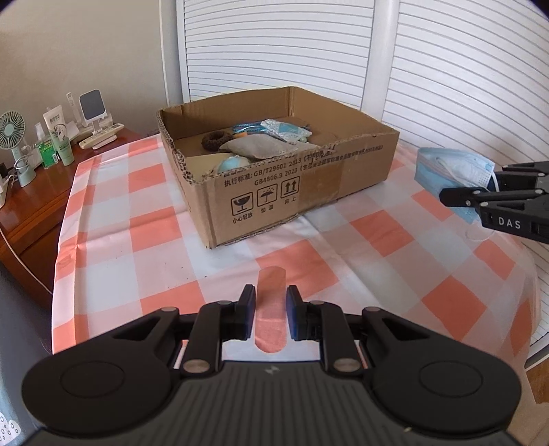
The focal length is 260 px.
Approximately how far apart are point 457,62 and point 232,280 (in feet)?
1.699

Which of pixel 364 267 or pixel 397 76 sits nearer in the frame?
pixel 364 267

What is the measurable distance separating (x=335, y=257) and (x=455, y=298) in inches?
5.08

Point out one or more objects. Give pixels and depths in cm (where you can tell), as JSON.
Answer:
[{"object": "pink adhesive bandage", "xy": [270, 309], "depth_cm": 14.5}, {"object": "tablecloth", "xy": [137, 220], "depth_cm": 26.4}, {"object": "small fan", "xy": [13, 148]}, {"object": "grey pouch", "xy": [255, 148], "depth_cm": 29.3}, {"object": "brown hair tie", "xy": [214, 139]}, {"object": "wooden nightstand", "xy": [44, 192]}]

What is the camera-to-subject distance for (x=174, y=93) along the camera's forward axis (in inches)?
34.80

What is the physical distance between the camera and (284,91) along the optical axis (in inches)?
16.70

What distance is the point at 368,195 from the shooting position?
303 mm

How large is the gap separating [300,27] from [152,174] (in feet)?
1.661

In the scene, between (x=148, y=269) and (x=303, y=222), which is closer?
(x=148, y=269)

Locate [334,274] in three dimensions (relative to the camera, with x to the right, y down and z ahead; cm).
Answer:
(5.5, 3.9, 22.0)

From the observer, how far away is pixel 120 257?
0.739 ft

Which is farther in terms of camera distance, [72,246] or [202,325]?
[72,246]

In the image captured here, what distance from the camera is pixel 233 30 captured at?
1.946ft

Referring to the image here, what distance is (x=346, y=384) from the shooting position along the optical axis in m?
0.052

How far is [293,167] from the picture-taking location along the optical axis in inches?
8.61

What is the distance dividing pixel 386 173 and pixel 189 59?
874mm

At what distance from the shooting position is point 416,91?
0.390m

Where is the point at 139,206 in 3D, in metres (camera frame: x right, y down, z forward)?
(-0.161, -0.029, 0.281)
